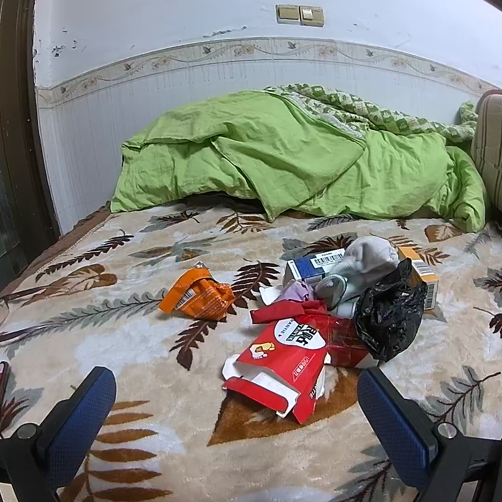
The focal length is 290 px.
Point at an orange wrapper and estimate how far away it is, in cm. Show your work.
Pixel: (199, 295)
Opposite edges: (175, 282), (223, 319)
Span in pixels = √((223 - 175)² + (319 - 282)²) = 61 px
Physical span ≈ 6.6 cm
Distance = focal length × physical span / span in pixels = 290 × 6.6 / 61 = 31.4 cm
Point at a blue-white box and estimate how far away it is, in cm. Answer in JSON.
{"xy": [312, 266], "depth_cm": 32.6}
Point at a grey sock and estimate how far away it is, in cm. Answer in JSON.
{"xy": [363, 260], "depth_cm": 27.1}
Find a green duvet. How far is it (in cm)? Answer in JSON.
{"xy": [284, 162], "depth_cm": 59.0}
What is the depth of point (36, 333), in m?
0.307
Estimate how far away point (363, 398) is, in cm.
9.8
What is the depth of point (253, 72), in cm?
77.4
